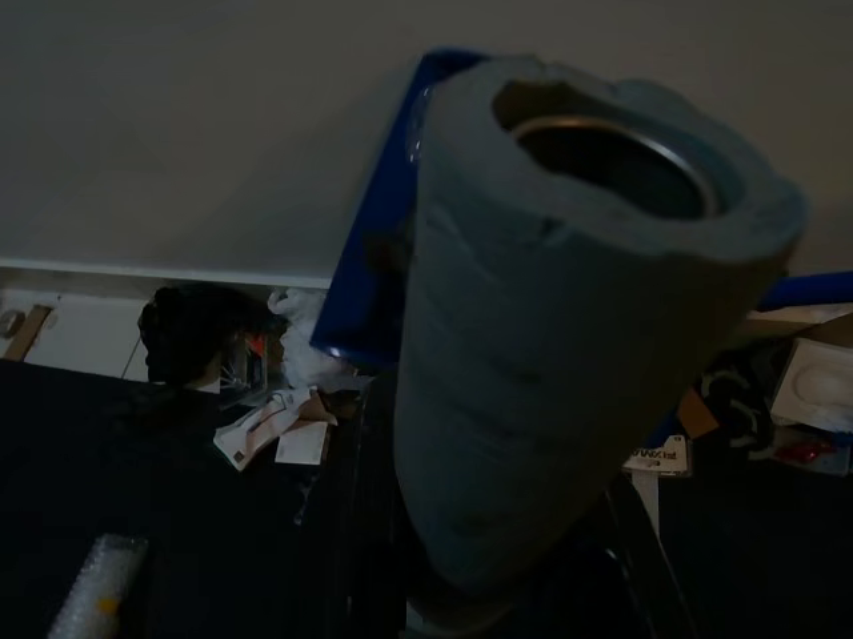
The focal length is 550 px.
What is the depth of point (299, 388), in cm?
72.8
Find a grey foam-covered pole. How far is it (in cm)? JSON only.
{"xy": [567, 309], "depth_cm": 4.8}
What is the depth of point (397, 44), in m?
0.410
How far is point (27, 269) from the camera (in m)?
0.849
